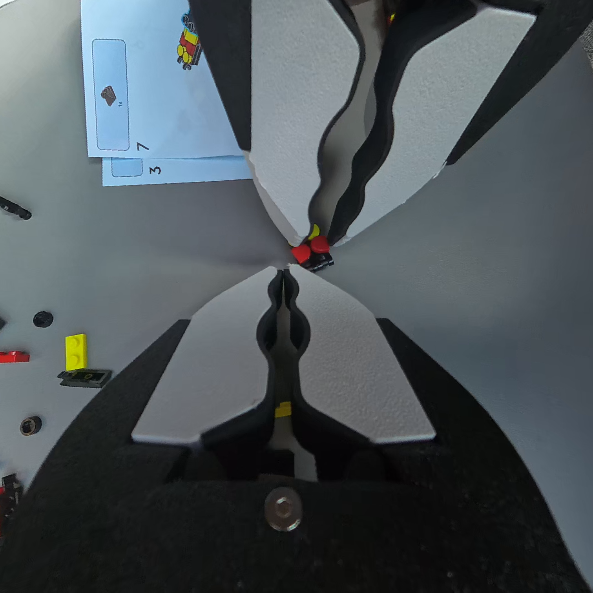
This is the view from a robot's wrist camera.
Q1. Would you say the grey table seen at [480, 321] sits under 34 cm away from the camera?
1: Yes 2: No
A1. 1

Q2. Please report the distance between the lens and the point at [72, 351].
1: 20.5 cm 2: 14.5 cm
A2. 2

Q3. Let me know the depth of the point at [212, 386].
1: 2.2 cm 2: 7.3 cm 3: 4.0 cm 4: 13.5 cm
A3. 2

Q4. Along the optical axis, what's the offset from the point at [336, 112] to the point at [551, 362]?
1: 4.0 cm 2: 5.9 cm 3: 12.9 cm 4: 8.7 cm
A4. 2

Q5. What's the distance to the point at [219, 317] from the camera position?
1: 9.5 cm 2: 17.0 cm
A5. 1

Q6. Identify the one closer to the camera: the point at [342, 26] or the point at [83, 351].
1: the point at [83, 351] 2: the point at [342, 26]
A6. 2

